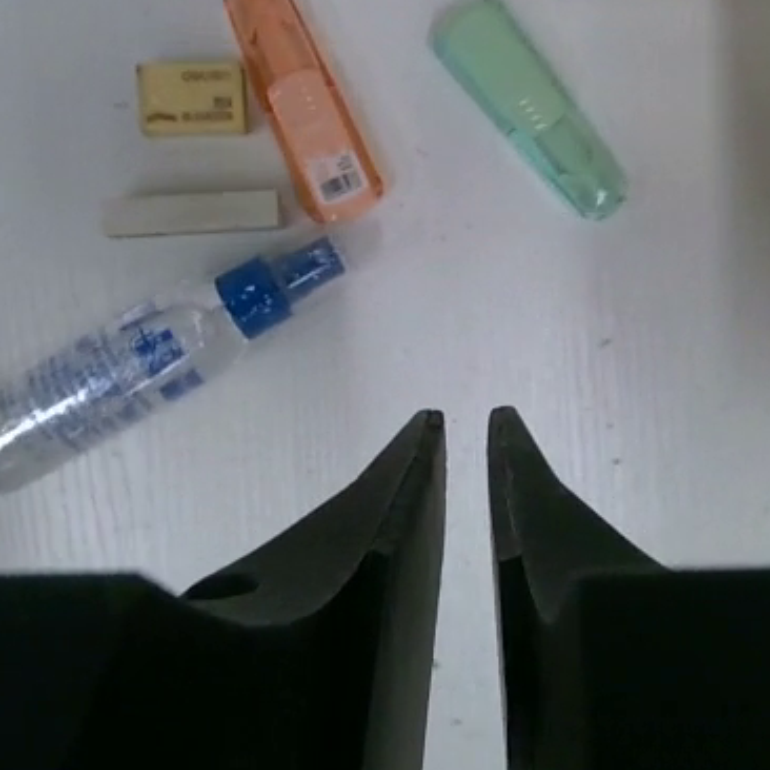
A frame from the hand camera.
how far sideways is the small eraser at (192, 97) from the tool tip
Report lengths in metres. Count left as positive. +0.091
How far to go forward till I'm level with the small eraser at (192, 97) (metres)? 0.142
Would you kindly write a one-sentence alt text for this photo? A dark two-fingered gripper reaches over a pale surface with a clear bottle and several small stationery-like items.
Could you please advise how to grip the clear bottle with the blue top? Gently, without squeezing it hard
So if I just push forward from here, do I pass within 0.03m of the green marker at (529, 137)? Nope.
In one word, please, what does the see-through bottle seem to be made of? Plastic
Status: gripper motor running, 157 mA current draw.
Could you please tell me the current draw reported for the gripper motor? 157 mA
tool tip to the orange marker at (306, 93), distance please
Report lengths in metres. 0.160
